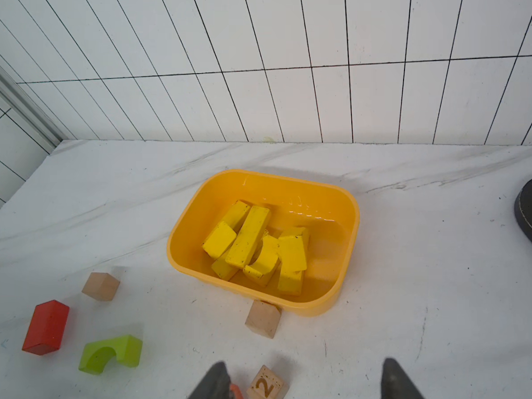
The lateral shift required before the jaws line up with the short yellow rectangular block at <241, 252> is 86 millimetres left.
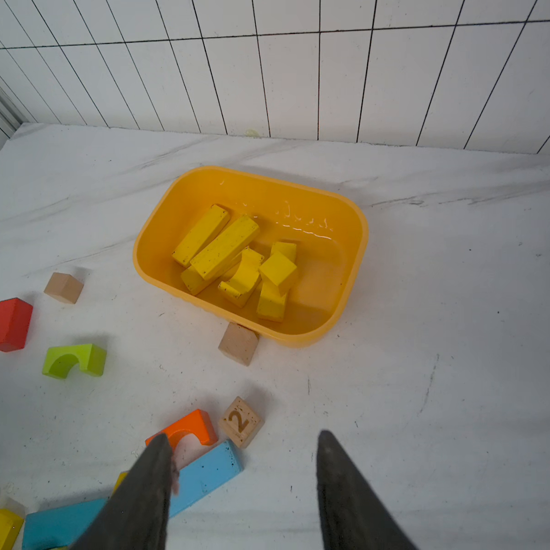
The lateral shift required before the jaws line up with the orange arch block at <195, 425> is 44 millimetres left.
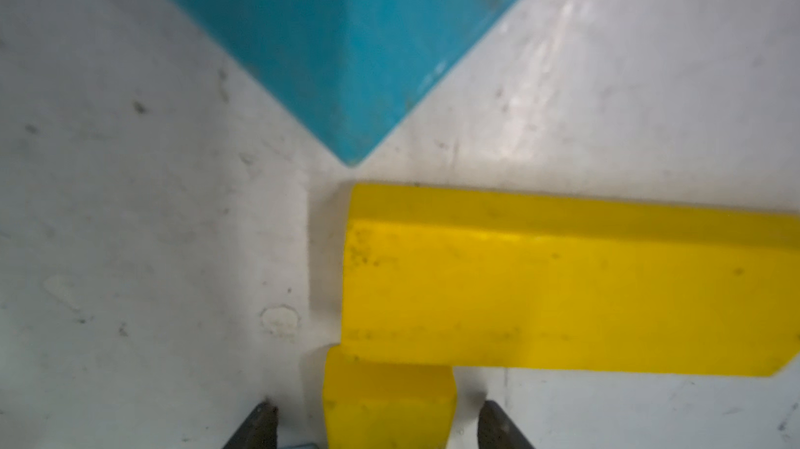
The lateral shift required before the jaws line up with the small yellow wooden block at <486, 278> is 18 millimetres right.
